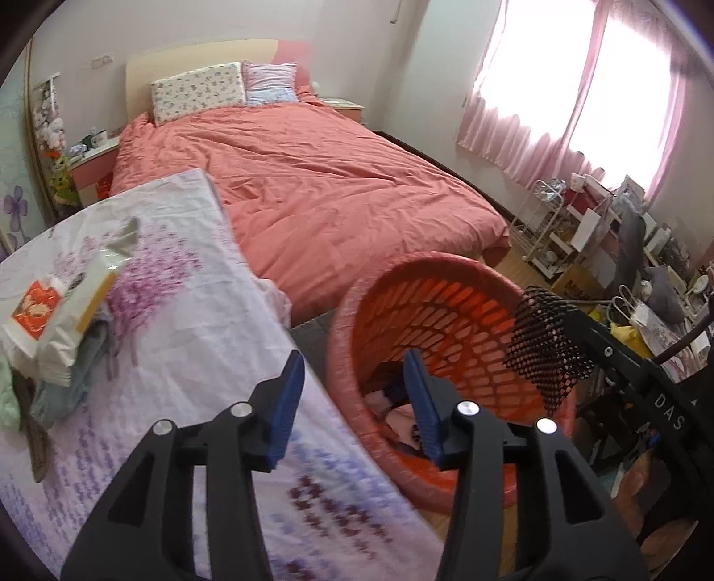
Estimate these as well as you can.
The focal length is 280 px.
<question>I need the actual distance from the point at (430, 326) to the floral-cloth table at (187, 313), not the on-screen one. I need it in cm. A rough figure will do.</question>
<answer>32 cm</answer>
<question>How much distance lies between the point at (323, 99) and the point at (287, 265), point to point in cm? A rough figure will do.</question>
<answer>222 cm</answer>
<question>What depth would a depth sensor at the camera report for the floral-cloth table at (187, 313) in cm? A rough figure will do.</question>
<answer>19 cm</answer>
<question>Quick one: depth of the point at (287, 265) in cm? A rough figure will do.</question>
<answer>59 cm</answer>
